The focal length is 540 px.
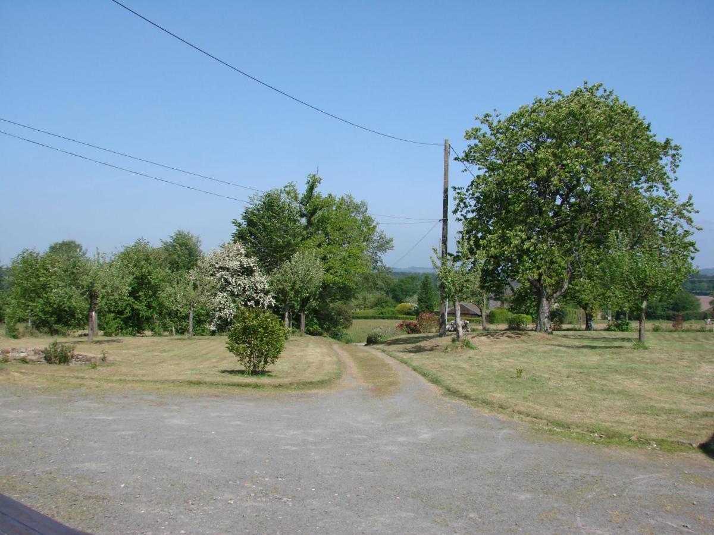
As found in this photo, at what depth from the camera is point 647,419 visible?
10742mm

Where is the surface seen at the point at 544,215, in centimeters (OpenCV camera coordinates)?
(983, -273, 2825)

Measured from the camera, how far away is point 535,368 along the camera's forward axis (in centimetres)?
1833

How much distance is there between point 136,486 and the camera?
238 inches

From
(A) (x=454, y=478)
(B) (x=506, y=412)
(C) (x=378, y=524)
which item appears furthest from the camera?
(B) (x=506, y=412)

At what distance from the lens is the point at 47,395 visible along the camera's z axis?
11625 millimetres

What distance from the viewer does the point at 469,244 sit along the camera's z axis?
26953 millimetres

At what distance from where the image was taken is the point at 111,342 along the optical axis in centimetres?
2778

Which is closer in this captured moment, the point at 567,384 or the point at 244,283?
the point at 567,384

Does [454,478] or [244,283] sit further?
[244,283]

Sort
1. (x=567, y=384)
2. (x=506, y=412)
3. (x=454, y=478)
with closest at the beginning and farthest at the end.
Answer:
(x=454, y=478) → (x=506, y=412) → (x=567, y=384)

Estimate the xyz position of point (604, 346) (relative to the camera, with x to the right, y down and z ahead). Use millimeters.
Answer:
(11765, 3771, 25531)

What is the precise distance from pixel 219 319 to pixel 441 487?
112 feet

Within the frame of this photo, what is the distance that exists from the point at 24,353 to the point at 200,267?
65.3 ft

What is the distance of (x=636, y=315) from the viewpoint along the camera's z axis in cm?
6694

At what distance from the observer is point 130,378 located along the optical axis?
570 inches

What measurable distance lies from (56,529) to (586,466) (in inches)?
283

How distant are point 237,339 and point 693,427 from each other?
1127 centimetres

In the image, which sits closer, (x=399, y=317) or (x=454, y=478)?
(x=454, y=478)

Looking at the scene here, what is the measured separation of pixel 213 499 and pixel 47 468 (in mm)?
2352

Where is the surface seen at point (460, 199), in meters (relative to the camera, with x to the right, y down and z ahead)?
(5.78, -3.79, 29.94)

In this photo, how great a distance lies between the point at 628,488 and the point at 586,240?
83.7 feet

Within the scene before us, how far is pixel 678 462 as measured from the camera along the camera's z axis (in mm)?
8141
